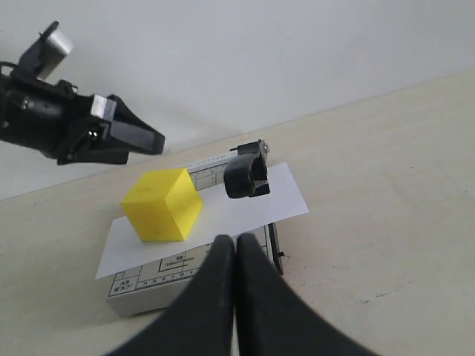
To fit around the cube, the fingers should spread 83 millimeters.
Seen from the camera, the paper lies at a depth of 437 millimeters.
